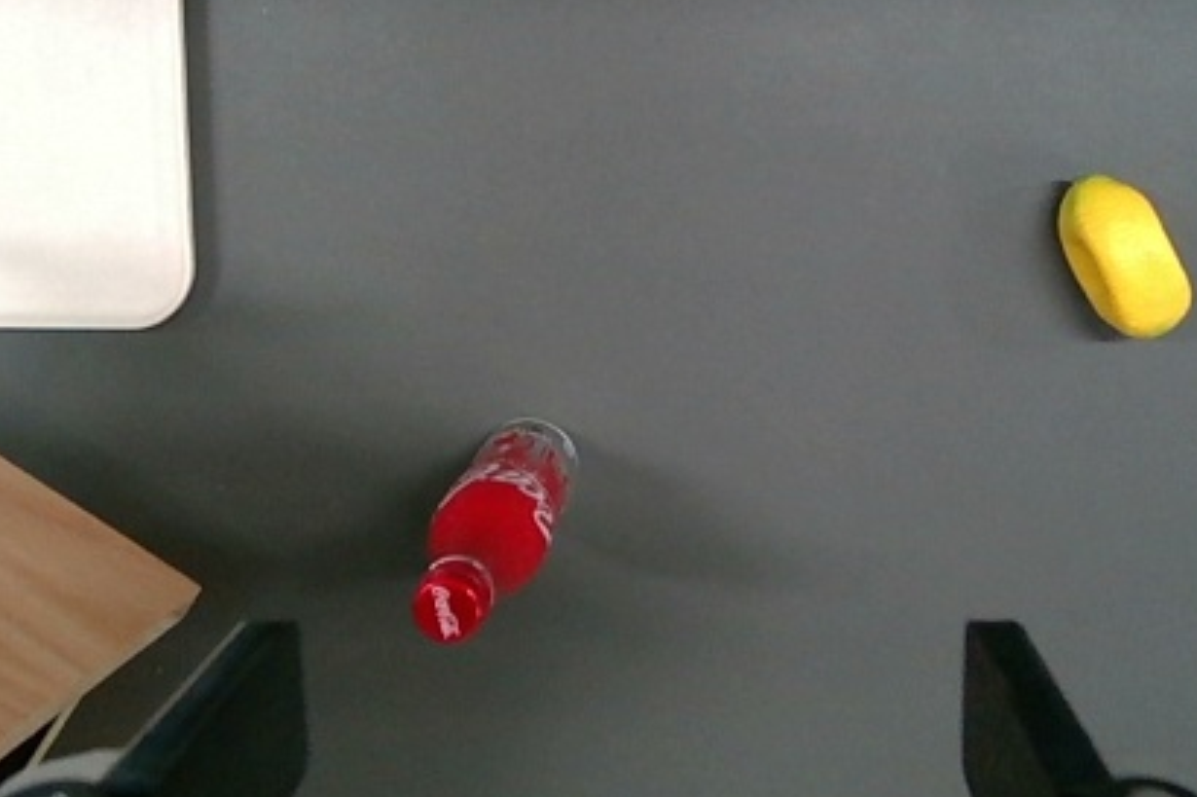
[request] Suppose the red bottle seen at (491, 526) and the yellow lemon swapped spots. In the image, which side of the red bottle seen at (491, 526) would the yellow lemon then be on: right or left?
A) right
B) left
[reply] B
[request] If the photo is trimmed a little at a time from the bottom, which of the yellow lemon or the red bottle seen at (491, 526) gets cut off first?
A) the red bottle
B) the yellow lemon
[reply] A
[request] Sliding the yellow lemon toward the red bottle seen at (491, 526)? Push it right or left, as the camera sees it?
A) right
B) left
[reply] B
